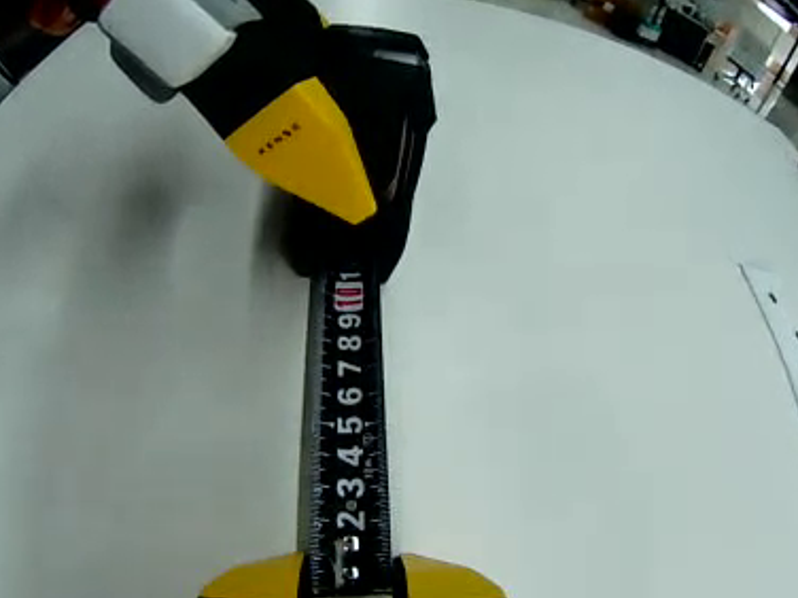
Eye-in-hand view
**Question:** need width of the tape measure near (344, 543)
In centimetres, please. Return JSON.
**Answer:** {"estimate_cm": 2.4}

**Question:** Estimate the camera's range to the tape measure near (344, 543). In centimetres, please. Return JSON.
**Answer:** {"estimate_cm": 11.4}

